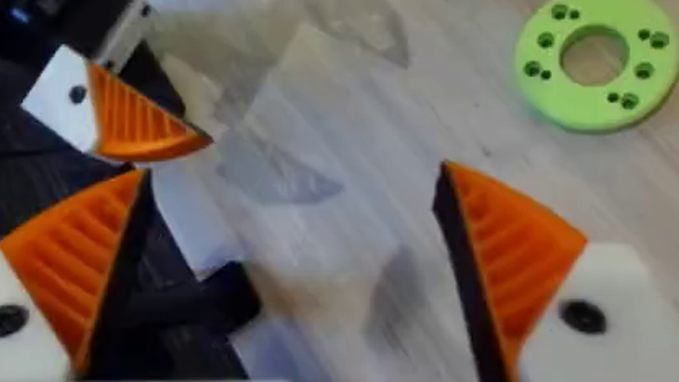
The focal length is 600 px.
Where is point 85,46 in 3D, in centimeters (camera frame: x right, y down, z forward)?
(-14.2, -8.1, 31.9)

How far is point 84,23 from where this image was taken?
0.311 meters

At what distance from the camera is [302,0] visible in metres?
0.464

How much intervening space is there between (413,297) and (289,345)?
101mm

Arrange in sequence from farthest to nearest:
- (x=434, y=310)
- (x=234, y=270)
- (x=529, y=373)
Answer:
(x=234, y=270), (x=434, y=310), (x=529, y=373)

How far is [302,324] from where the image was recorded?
1.464 ft

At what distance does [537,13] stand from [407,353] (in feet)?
0.783

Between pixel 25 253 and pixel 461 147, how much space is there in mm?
302

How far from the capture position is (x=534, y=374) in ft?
0.370

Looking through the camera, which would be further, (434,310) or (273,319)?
(273,319)

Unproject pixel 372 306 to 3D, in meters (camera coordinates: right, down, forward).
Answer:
(0.023, 0.081, 0.429)

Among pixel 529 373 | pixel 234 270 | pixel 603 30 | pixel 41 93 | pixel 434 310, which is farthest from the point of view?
pixel 234 270

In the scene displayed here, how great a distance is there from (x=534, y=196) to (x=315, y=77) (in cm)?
17.9

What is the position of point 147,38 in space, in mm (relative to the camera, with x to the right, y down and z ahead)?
(-173, -137, 518)

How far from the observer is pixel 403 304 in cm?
42.1

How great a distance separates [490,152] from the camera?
408mm

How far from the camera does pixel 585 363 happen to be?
115 mm

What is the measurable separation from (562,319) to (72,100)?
0.258m

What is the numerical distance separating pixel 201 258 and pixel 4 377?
1.103 ft

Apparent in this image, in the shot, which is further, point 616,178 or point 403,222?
point 403,222

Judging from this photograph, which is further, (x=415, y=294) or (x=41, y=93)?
(x=415, y=294)

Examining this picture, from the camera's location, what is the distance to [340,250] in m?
0.440

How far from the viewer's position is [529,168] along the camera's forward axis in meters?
0.399
